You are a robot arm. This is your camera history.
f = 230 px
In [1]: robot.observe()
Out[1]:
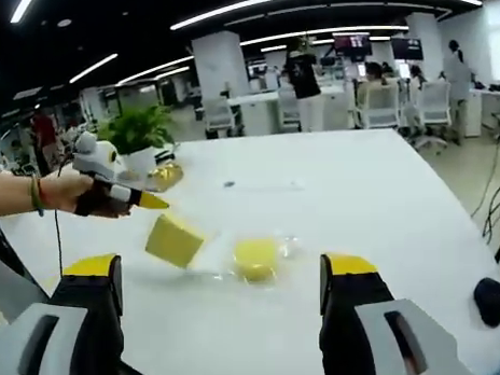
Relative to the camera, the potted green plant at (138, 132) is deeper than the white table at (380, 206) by 32.6 centimetres.
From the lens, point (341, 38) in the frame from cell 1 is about 265.1 centimetres away.
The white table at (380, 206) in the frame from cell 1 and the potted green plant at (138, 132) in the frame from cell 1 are 88.0 centimetres apart.
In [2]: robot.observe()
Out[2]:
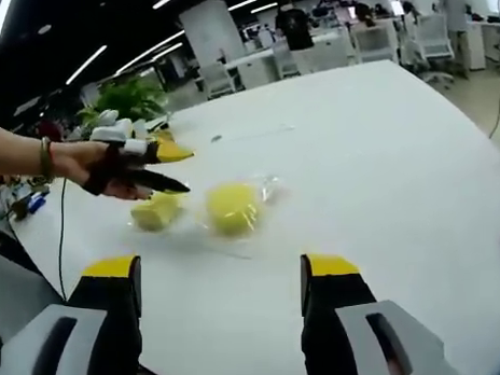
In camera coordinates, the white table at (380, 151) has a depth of 36.3 centimetres.
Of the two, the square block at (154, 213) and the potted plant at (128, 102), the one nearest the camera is the square block.
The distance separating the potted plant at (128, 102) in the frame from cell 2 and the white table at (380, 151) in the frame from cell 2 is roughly 88.0 centimetres.
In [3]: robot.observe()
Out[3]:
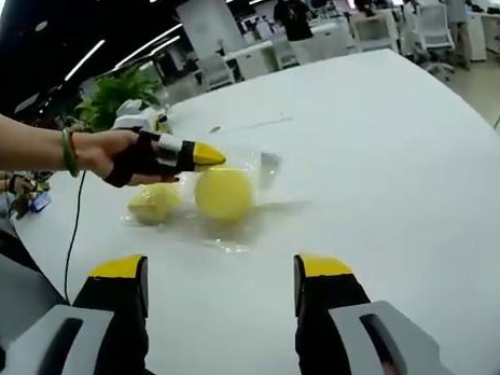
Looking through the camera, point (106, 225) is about 45.3 centimetres away.
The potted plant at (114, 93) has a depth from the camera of 72.1 centimetres.
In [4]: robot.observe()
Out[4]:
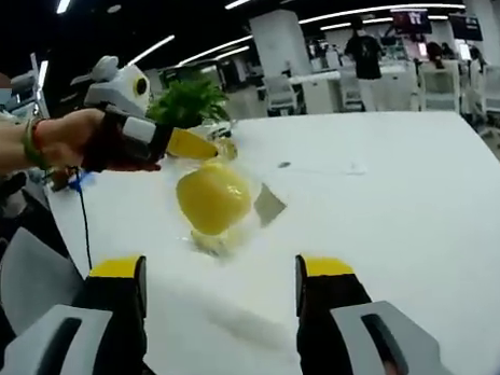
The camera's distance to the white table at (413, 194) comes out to 39.7 centimetres.
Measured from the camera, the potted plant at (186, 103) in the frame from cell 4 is 81.8 centimetres away.
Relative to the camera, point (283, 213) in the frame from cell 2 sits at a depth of 33.8 centimetres.
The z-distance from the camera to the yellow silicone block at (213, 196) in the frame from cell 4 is 22.9 centimetres.
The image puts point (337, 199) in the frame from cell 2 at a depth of 31.9 centimetres.
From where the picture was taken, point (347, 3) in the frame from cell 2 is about 226.8 centimetres away.
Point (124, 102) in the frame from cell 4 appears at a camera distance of 22.5 centimetres.
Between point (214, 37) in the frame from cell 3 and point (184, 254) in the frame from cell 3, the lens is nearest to point (184, 254) in the frame from cell 3.
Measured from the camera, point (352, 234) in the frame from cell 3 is 24.6 centimetres away.
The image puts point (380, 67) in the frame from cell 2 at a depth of 76.2 centimetres.
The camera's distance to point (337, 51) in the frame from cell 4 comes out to 459.2 centimetres.
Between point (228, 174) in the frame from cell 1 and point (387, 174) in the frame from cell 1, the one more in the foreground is point (387, 174) in the frame from cell 1.
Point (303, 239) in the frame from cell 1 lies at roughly 45.6 centimetres from the camera.
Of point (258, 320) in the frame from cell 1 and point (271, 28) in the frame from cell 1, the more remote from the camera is point (271, 28) in the frame from cell 1.
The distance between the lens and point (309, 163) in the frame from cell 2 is 41.4 centimetres.
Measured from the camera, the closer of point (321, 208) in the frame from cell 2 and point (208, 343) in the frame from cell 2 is point (208, 343) in the frame from cell 2.
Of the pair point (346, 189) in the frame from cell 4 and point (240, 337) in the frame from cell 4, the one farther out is point (346, 189) in the frame from cell 4.
